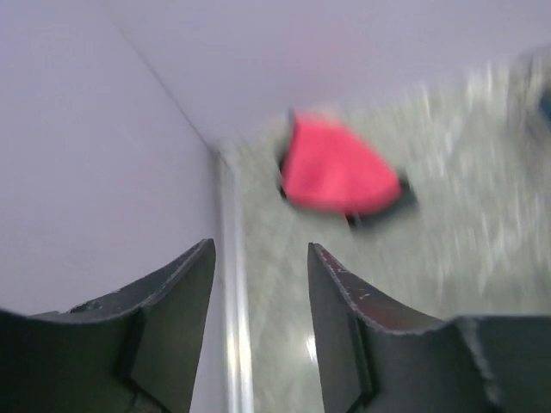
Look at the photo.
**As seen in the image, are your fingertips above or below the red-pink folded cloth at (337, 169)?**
below

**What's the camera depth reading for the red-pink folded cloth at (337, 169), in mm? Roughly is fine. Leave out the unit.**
503

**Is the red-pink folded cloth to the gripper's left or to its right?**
right

